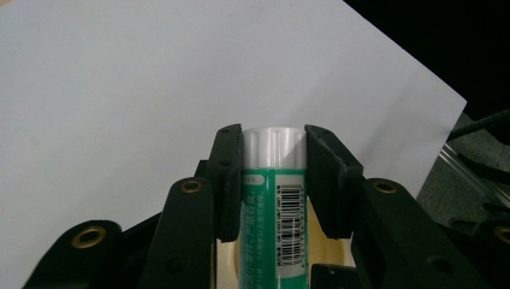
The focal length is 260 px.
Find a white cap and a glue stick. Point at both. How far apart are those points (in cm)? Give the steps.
White cap: at (274, 145), depth ~ 9.0 cm
Glue stick: at (273, 237), depth ~ 8.1 cm
Difference in the image plane ~ 2.9 cm
Depth difference = 9.0 - 8.1 = 0.9 cm
Straight-line distance = sqrt(difference in the image plane**2 + depth difference**2) = sqrt(2.9**2 + 0.9**2) = 3.0 cm
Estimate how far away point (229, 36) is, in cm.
33.4
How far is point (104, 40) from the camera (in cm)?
29.3
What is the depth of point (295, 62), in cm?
34.7
